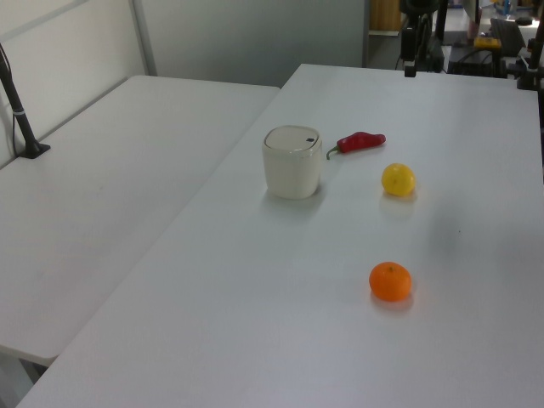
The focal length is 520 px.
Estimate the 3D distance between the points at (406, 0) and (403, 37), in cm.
6.7
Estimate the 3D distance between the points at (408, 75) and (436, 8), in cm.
13.0
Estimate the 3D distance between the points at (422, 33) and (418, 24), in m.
0.024
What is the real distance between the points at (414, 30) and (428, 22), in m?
0.074
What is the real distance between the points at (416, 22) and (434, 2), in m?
0.045
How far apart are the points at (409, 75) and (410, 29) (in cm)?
9.7
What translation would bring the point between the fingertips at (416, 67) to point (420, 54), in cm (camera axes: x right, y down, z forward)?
1.5, -3.2, 2.1
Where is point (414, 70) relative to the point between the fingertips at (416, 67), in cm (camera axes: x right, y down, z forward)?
-1.5, 1.8, -4.2
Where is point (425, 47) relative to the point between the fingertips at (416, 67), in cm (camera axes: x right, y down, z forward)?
2.1, -4.4, 0.6
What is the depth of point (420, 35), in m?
0.986
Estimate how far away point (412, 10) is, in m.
0.957
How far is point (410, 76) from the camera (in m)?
1.026
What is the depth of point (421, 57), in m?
1.081
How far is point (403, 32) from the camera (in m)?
0.957
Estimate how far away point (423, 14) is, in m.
0.956
